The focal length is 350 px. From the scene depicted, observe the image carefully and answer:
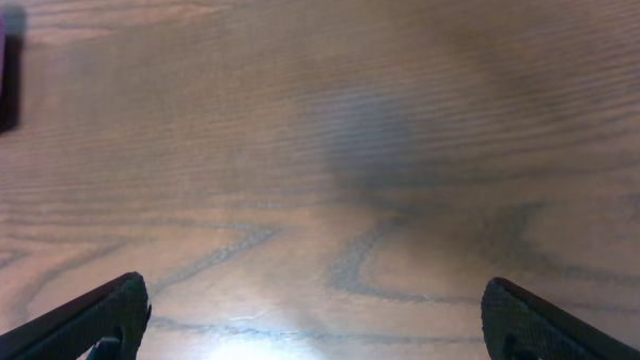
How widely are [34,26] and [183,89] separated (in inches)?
6.76

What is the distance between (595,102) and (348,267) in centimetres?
18.1

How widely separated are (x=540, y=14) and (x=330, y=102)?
0.150 metres

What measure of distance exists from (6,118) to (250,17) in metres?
0.223

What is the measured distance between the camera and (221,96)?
0.832 feet

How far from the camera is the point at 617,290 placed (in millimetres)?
189

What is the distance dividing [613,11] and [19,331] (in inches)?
12.64

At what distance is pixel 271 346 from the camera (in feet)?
0.685

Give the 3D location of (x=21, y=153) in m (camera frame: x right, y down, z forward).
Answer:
(-0.241, -0.022, 0.271)

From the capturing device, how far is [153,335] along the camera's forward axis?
0.221 metres

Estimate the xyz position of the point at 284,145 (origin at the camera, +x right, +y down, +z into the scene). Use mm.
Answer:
(-24, -23, 237)

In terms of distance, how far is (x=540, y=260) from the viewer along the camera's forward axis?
0.649 ft

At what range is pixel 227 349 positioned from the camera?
21.2 centimetres

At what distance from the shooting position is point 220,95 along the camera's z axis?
254 mm

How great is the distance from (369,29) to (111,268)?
247 millimetres

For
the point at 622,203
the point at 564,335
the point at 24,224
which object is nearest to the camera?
the point at 564,335

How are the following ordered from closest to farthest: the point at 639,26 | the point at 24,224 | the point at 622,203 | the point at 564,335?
1. the point at 564,335
2. the point at 622,203
3. the point at 639,26
4. the point at 24,224

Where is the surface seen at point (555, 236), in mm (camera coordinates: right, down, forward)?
(133, 32, 199)

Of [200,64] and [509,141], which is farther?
[200,64]

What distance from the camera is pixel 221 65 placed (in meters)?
0.260

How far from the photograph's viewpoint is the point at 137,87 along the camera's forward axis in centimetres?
26.7

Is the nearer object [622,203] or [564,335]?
[564,335]
